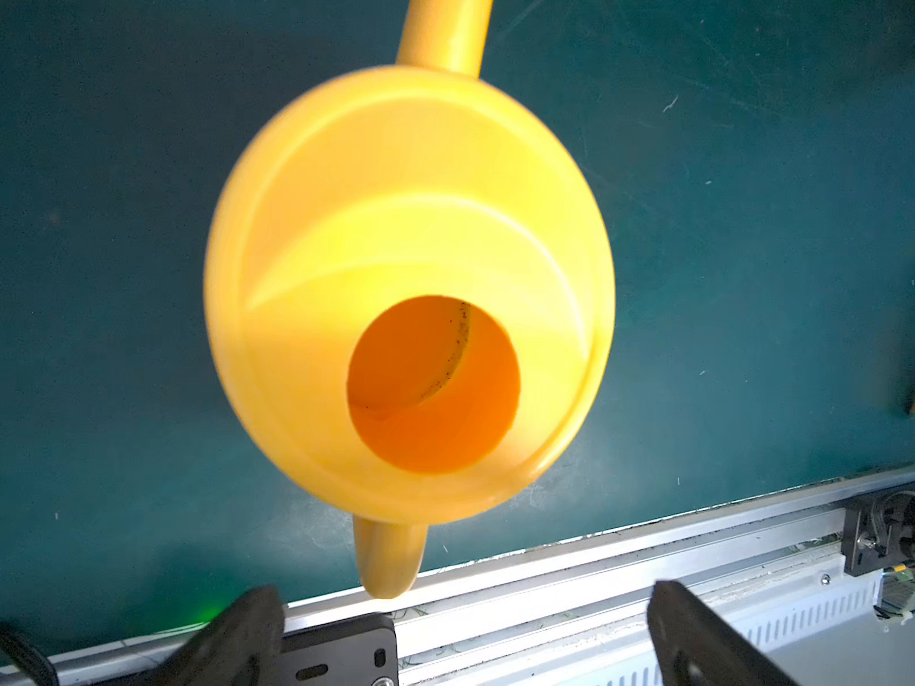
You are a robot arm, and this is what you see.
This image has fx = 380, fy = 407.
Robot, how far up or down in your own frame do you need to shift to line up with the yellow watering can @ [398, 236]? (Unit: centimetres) That's 7.7 centimeters up, gripper frame.
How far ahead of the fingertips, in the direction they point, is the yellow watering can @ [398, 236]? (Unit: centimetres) Close to 0.7 centimeters.
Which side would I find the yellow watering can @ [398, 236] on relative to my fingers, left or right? Hmm, left.
